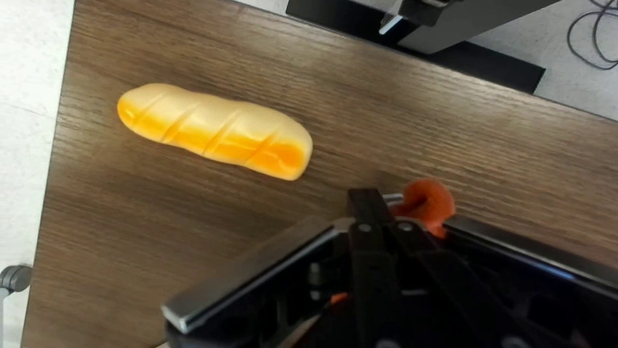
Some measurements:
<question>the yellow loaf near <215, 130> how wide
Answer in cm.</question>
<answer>3.2 cm.</answer>
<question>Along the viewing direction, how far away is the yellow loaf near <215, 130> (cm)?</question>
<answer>17.6 cm.</answer>
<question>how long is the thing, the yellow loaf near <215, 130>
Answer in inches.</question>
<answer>4.0 in.</answer>
